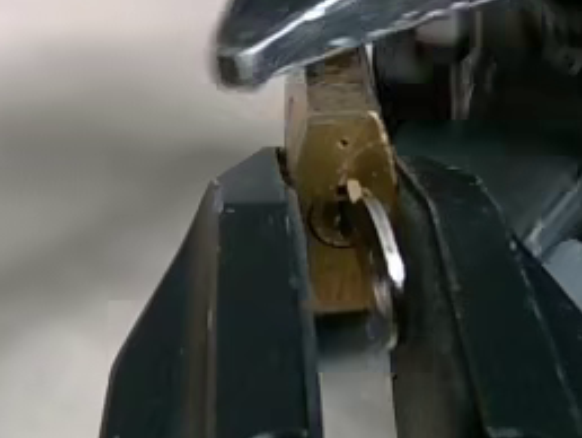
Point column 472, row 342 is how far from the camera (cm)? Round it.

About 7 centimetres from the camera.

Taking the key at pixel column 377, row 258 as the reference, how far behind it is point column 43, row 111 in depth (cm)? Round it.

It's 22 centimetres deeper.

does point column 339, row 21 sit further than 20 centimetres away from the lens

Nope.

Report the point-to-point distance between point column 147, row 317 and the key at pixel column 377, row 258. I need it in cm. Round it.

I get 2 centimetres.

